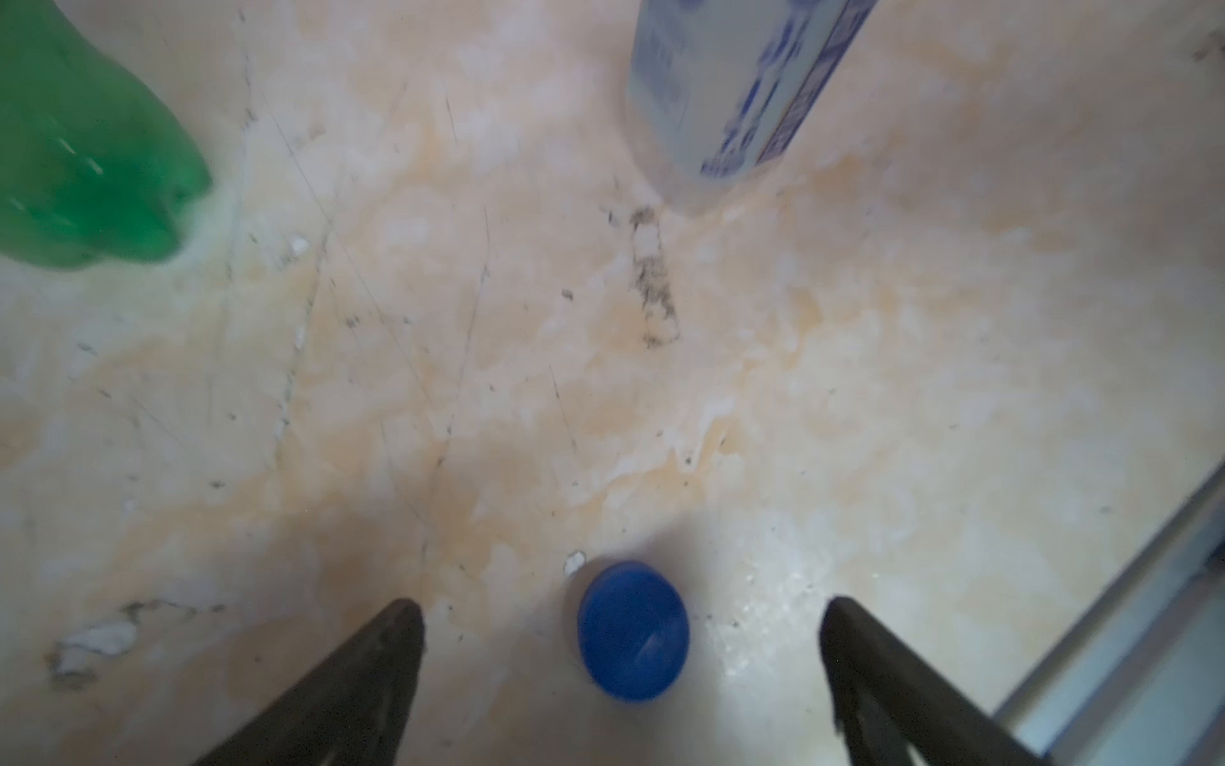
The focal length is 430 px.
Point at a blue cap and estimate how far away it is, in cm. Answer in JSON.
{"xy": [633, 629], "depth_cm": 12.0}
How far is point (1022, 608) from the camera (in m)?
0.148
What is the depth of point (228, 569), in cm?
12.2
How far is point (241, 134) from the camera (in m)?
0.164
